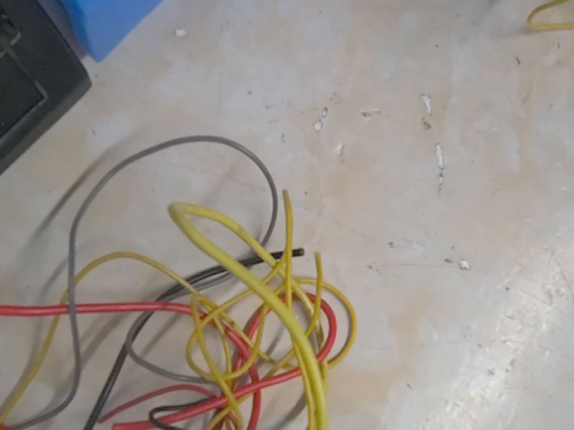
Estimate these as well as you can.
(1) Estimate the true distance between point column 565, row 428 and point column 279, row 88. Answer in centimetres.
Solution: 17.0
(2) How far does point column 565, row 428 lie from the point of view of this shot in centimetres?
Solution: 22.1
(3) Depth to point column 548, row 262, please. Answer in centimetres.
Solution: 23.4
